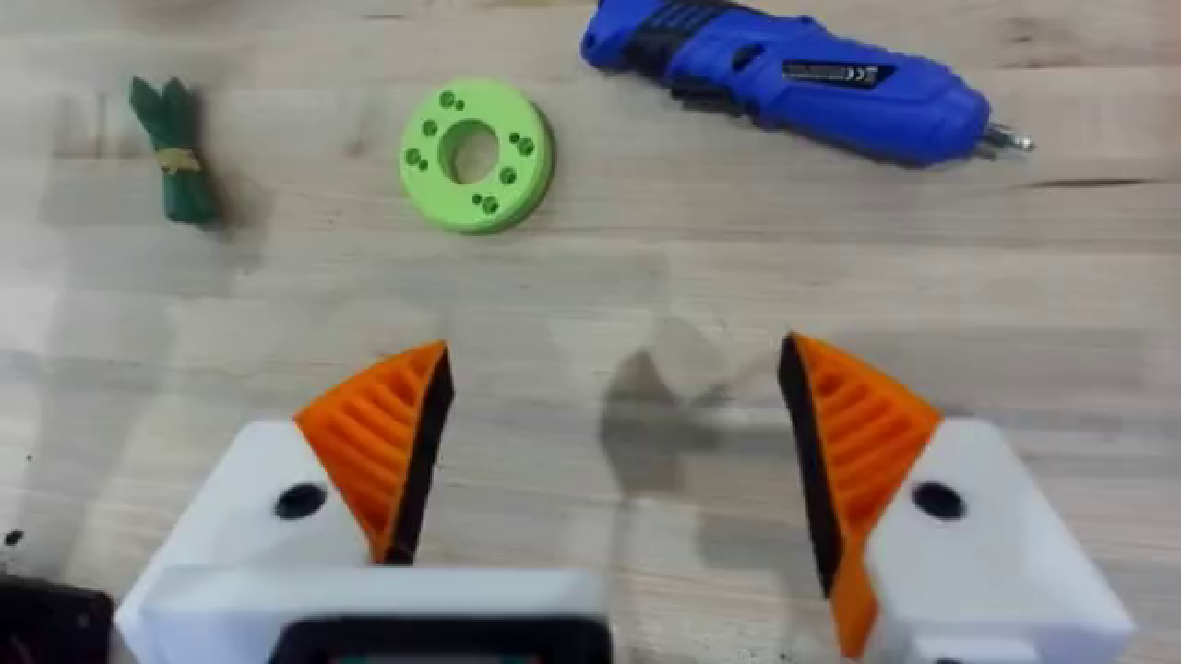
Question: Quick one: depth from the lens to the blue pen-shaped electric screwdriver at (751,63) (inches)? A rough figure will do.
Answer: Relative to the camera, the blue pen-shaped electric screwdriver at (751,63) sits at a depth of 13in.

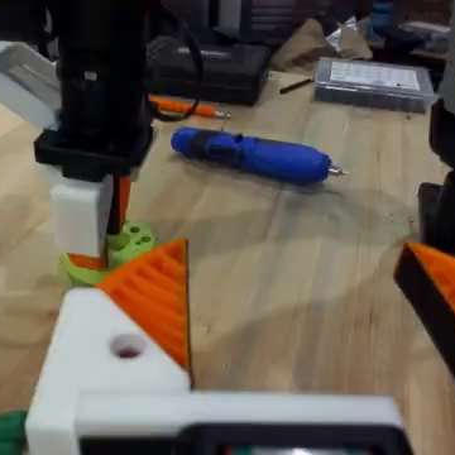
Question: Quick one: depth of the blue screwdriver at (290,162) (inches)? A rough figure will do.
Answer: Relative to the camera, the blue screwdriver at (290,162) sits at a depth of 22in.

